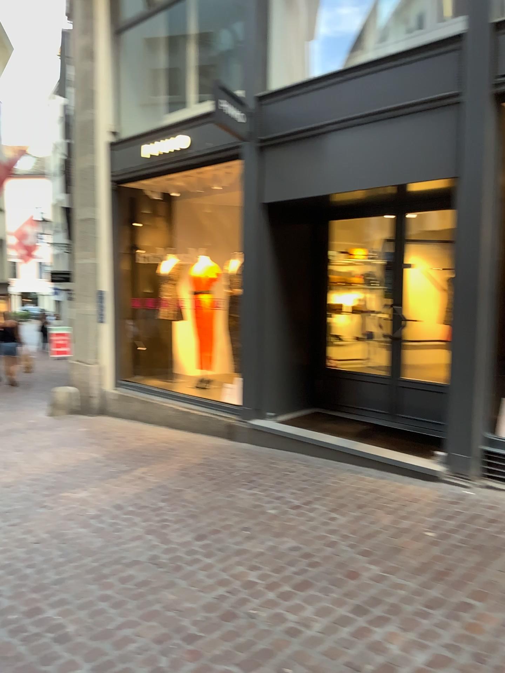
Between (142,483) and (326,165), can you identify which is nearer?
(142,483)

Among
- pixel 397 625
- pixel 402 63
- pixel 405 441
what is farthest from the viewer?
pixel 405 441

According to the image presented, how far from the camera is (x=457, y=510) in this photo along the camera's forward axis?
143 inches

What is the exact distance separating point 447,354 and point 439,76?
6.79 ft

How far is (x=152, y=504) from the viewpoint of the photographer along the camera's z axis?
3.99m

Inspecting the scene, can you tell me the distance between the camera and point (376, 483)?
4.20 meters

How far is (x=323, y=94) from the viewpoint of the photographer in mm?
4906

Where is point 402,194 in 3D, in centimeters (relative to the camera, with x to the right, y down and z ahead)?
(121, -108, 448)

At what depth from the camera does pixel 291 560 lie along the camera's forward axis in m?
3.05

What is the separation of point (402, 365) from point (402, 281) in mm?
692

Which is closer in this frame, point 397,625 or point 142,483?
point 397,625

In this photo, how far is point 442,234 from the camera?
4184 millimetres

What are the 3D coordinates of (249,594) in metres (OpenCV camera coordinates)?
(-0.01, 1.29, 2.72)

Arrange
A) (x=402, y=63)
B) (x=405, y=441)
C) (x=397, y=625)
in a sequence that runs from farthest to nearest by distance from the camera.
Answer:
1. (x=405, y=441)
2. (x=402, y=63)
3. (x=397, y=625)

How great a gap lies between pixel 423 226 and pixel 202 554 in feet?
9.41

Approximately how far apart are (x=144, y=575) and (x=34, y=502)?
1.58 metres

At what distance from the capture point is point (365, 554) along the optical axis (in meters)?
3.05

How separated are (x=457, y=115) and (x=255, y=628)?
11.8ft

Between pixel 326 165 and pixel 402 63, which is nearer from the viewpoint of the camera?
pixel 402 63

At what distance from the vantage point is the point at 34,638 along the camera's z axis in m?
2.41

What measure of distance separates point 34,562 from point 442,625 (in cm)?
218

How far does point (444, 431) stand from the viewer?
428 cm

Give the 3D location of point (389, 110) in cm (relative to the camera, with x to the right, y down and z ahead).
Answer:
(110, -175, 448)
